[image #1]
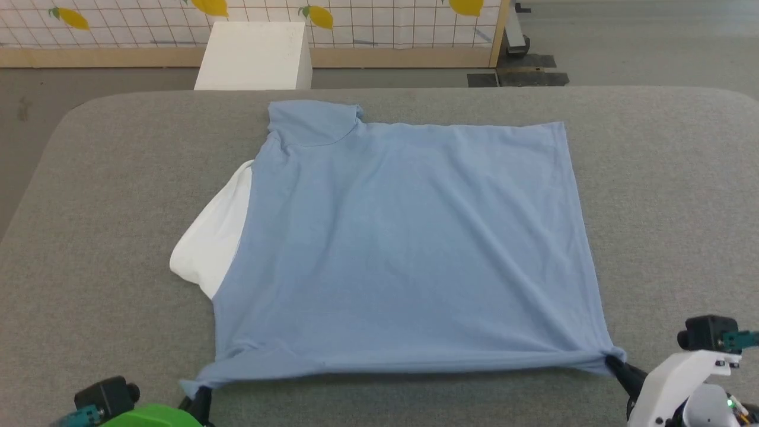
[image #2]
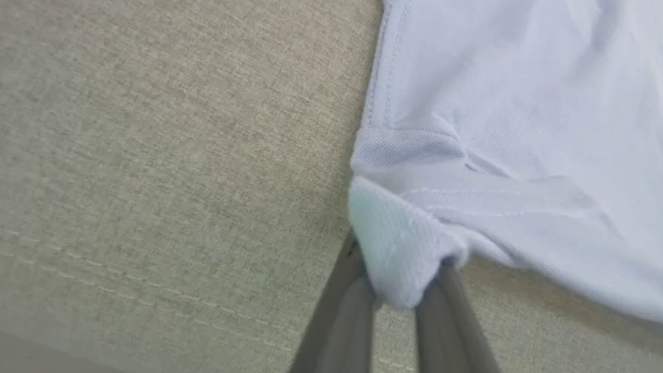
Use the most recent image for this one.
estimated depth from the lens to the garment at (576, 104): 191 millimetres.
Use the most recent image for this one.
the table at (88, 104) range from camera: 129 millimetres.
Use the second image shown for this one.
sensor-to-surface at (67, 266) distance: 124 millimetres.
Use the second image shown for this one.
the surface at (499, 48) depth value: 174 millimetres.
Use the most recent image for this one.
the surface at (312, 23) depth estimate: 154 millimetres.
